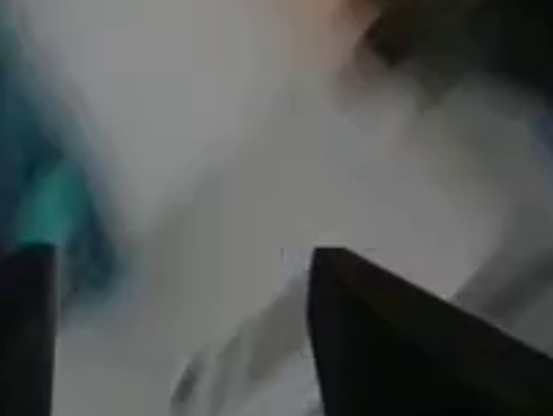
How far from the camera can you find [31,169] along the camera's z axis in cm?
22.6

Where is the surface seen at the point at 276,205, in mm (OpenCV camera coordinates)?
(-1, -1, 256)

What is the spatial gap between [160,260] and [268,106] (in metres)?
0.059

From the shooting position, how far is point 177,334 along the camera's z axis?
25.6 centimetres

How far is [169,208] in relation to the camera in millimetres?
271

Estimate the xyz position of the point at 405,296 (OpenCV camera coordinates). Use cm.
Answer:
(1.2, 0.9, 9.4)

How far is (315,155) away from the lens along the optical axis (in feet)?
0.844

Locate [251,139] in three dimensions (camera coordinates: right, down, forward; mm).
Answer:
(-8, -21, 271)

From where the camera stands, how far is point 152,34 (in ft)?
0.813

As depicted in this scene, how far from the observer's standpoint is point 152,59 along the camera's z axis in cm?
25.4

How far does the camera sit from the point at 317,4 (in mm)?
271

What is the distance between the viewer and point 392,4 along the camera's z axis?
0.281 m

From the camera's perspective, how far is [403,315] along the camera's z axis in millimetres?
88
